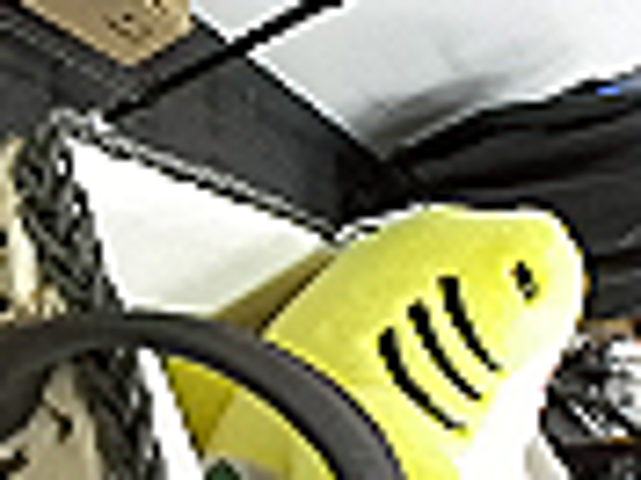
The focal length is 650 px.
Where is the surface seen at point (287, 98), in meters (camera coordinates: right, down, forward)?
(-0.095, -0.395, 1.869)

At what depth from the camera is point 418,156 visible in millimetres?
1850

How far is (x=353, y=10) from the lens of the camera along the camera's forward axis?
1582 mm

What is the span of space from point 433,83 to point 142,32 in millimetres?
1059

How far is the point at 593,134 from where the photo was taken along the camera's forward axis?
158.7 cm

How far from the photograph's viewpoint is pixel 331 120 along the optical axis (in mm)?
2024

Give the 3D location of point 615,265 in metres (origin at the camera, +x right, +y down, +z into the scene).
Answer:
(0.633, 0.059, 1.491)

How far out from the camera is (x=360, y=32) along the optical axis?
5.428 feet

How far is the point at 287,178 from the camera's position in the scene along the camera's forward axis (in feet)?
6.23

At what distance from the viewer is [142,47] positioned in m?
1.03

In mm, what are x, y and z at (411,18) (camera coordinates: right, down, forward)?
(209, -520, 1621)

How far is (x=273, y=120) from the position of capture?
6.215 ft

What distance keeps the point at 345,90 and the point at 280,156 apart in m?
0.26

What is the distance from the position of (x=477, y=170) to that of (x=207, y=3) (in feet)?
2.52

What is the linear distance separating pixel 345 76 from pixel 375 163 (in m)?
0.48

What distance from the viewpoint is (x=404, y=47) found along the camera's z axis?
5.662 feet

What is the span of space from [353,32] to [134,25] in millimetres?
778
